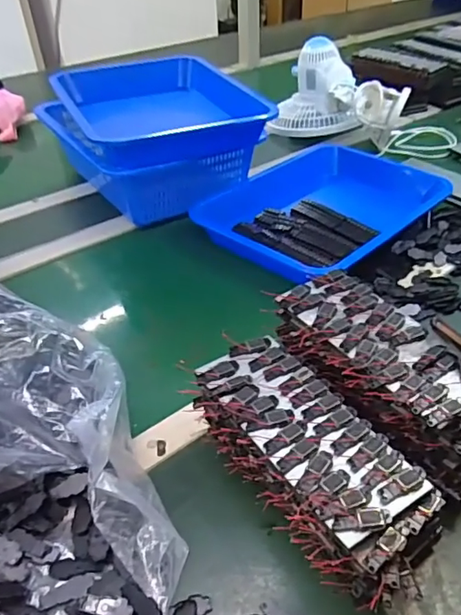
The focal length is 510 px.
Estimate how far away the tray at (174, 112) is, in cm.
82.2
